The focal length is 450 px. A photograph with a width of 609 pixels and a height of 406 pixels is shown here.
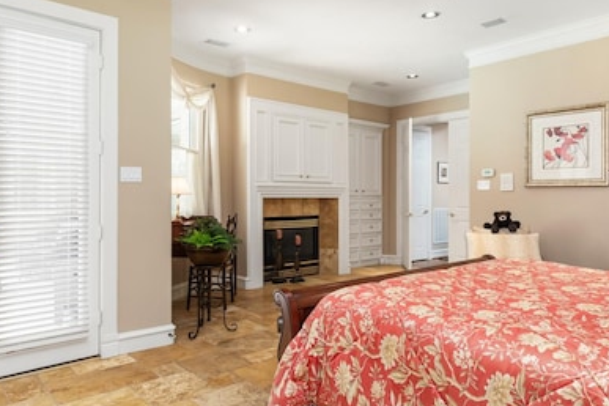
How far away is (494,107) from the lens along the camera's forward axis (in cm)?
497

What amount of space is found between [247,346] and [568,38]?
13.6 feet

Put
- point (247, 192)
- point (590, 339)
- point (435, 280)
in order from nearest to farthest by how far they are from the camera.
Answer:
point (590, 339) → point (435, 280) → point (247, 192)

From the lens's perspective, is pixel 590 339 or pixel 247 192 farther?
pixel 247 192

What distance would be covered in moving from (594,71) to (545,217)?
1.46 metres

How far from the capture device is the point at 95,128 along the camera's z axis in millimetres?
3154

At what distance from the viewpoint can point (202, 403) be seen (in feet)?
8.29

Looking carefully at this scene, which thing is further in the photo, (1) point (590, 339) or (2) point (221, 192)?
(2) point (221, 192)

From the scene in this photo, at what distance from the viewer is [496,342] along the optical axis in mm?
1301

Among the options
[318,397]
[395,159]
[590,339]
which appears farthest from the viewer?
[395,159]

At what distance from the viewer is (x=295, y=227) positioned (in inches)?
248

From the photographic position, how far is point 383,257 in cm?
759

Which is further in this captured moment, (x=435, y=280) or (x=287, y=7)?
(x=287, y=7)

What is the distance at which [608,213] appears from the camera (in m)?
4.12

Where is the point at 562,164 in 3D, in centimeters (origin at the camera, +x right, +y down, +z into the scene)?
(254, -38, 441)

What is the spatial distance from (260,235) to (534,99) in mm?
3414

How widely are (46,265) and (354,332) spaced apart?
90.3 inches

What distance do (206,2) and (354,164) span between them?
3808 mm

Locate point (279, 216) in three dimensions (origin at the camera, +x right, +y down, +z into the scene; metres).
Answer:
(-0.34, 0.18, 6.14)

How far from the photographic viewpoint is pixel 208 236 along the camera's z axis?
12.5 feet

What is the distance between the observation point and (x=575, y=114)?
4.31m

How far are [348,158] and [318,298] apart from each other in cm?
495

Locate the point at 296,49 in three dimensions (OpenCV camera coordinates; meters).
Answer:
(-0.09, -1.75, 5.14)
